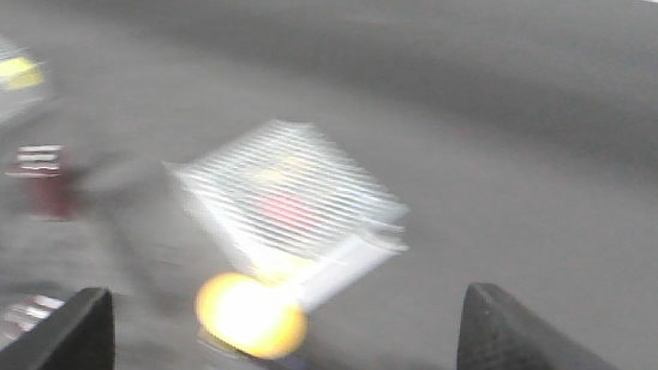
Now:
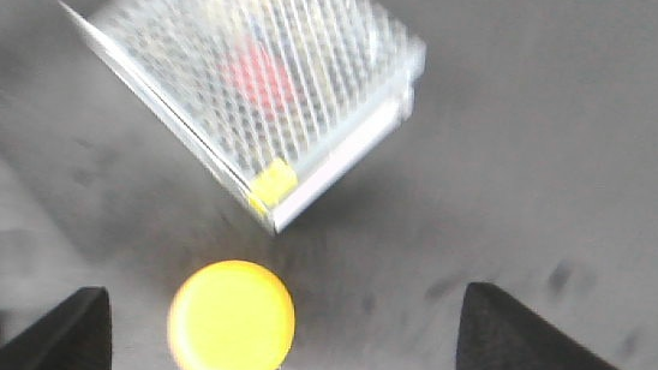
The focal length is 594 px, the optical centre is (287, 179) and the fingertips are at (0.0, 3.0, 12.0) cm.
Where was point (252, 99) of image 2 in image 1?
[281, 221]
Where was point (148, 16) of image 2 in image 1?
[216, 172]
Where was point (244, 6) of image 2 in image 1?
[280, 172]
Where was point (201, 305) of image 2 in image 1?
[229, 301]
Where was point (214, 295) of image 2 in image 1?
[239, 297]
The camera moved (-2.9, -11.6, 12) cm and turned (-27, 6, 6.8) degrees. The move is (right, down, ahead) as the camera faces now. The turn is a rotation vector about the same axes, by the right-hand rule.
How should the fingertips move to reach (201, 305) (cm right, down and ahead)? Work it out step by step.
In image 1: (229, 301)
Lens distortion: small
With the camera's turn undone = (229, 301) rotated by (27, -6, -6.8) degrees = (161, 26)
Disparity in y = 26 - 305 = -279 px
Pixels from centre = 26 - 179 = -153 px
Depth = (focal length × move down - pixels from centre × move ahead) / disparity = (594 × (-11.6) - (-153) × 12) / (-279) = (-6890.4 - (-1836)) / (-279) = -5054.4 / (-279) = 18.1 cm
Right of the camera = (x - centre x) × depth / focal length = (201 - 287) × 18.1 / 594 = -2.6 cm
Down from the camera = (y - centre y) × depth / focal length = (305 - 179) × 18.1 / 594 = 3.8 cm
From the fingertips = (right, down, depth) - fingertips = (-2.6, 3.8, 18.1) - (0.0, 3.0, 12.0) = (-2.6, 0.8, 6.1) cm
Between the fingers? no
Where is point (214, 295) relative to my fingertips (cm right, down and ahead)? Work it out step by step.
In image 1: (239, 297)
Lens distortion: small
With the camera's turn undone = (239, 297) rotated by (27, -6, -6.8) degrees = (171, 20)
Disparity in y = 20 - 295 = -275 px
Pixels from centre = 20 - 179 = -159 px
Depth = (focal length × move down - pixels from centre × move ahead) / disparity = (594 × (-11.6) - (-159) × 12) / (-275) = (-6890.4 - (-1908)) / (-275) = -4982.4 / (-275) = 18.1 cm
Right of the camera = (x - centre x) × depth / focal length = (214 - 287) × 18.1 / 594 = -2.2 cm
Down from the camera = (y - centre y) × depth / focal length = (295 - 179) × 18.1 / 594 = 3.5 cm
From the fingertips = (right, down, depth) - fingertips = (-2.2, 3.5, 18.1) - (0.0, 3.0, 12.0) = (-2.2, 0.5, 6.1) cm
Between the fingers? no
